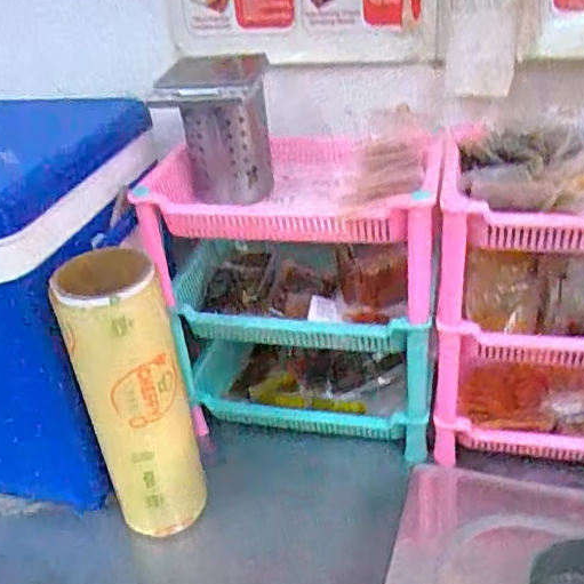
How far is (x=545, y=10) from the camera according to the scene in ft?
2.194

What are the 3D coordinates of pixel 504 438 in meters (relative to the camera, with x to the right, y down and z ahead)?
(0.231, 0.159, 0.696)

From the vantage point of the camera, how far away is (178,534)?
69.8 cm

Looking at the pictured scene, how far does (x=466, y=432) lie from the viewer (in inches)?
27.56

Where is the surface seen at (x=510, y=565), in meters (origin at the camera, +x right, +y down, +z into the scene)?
(0.176, 0.220, 0.516)

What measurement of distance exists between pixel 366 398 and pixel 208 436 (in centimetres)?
19.5

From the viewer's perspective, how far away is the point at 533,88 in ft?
2.192

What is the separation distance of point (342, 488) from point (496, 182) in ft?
1.245

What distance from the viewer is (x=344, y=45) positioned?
2.498 ft

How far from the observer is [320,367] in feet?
2.658

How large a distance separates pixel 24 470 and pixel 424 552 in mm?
439

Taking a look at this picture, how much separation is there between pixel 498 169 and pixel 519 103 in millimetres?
150

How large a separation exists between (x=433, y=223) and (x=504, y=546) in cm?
28.3

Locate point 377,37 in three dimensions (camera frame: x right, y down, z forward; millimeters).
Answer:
(98, -293, 734)

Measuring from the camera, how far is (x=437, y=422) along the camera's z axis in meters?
0.705

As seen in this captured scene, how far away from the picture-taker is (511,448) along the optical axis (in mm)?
709

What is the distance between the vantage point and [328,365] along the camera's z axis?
2.653 feet

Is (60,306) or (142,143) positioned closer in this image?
(60,306)

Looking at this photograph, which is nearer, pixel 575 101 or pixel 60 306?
pixel 60 306

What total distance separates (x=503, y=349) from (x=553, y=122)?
0.227m

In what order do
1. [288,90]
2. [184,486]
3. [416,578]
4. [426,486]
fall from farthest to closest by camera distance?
[288,90] → [184,486] → [426,486] → [416,578]

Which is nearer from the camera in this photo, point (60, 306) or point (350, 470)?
point (60, 306)

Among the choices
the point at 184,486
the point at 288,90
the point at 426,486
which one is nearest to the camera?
the point at 426,486
